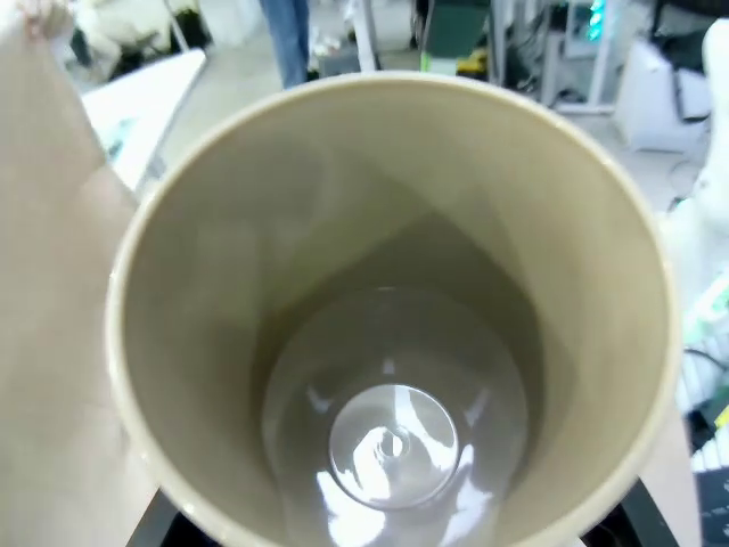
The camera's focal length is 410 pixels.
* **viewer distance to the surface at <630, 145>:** 1.75 meters.
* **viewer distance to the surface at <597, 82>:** 1.74 meters.
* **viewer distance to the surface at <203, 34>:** 3.15 meters.
